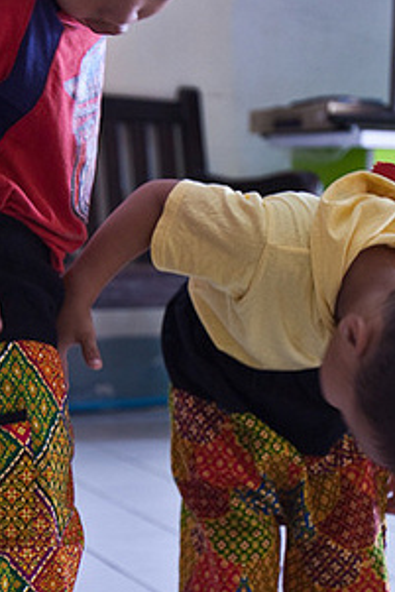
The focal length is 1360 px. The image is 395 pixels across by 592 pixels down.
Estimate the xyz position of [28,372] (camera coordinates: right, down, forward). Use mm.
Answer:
(-140, 63, 1120)

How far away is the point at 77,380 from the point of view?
12.5 ft

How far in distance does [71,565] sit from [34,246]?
27cm

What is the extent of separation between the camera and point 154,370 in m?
3.89

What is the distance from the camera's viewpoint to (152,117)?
12.5ft

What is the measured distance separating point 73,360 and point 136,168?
57 centimetres

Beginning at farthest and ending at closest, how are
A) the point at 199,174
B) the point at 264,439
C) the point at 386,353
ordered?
the point at 199,174 → the point at 264,439 → the point at 386,353

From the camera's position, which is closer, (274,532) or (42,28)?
(42,28)

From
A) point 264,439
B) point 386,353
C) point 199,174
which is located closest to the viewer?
point 386,353

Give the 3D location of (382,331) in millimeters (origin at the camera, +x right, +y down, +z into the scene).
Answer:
(147, 28, 1084)

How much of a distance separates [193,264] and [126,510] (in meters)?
1.53

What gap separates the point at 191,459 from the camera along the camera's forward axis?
4.50ft

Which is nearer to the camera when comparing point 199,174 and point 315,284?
point 315,284

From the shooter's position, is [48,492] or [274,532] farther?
[274,532]

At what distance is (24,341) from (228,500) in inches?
13.3

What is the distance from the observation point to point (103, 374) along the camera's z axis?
3848 millimetres

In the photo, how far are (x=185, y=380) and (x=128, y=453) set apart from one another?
6.15 ft

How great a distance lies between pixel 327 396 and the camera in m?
1.18

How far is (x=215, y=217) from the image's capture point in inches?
47.6

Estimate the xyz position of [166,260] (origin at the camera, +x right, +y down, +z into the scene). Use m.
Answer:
(-0.03, -0.03, 1.21)

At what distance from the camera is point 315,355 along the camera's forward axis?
4.19 ft

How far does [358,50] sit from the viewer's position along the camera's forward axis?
4053 millimetres

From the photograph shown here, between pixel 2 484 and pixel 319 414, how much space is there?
364mm
